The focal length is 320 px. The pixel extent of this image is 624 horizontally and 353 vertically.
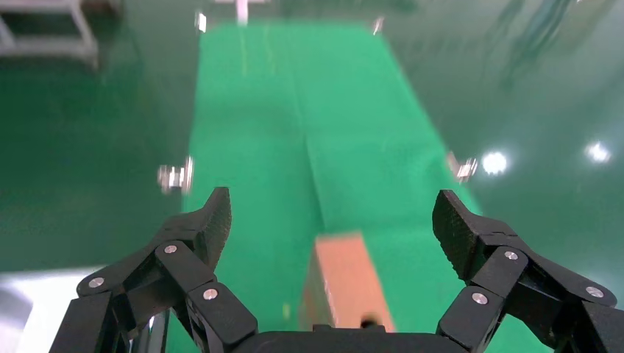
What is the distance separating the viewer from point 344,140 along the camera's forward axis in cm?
75.4

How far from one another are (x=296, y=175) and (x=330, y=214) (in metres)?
0.12

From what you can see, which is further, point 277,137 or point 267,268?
point 277,137

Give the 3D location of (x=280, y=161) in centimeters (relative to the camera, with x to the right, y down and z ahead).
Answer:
(-7.5, -4.1, 71.9)

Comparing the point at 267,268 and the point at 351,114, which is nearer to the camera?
the point at 267,268

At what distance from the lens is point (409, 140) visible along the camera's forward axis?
0.75 metres

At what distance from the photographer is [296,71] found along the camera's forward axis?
91.2 cm

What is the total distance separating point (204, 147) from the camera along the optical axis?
29.31 inches

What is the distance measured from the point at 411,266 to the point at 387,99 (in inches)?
17.93

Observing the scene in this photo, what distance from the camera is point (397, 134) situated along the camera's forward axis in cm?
76.4

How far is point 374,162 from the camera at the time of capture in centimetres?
71.5

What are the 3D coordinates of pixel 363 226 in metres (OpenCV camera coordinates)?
(0.095, 0.089, 0.617)

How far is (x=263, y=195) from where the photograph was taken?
0.66 metres

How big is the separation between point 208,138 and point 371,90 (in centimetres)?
44.0

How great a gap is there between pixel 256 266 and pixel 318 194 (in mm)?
193

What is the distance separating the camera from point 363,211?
63.9cm

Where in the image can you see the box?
[341, 283]
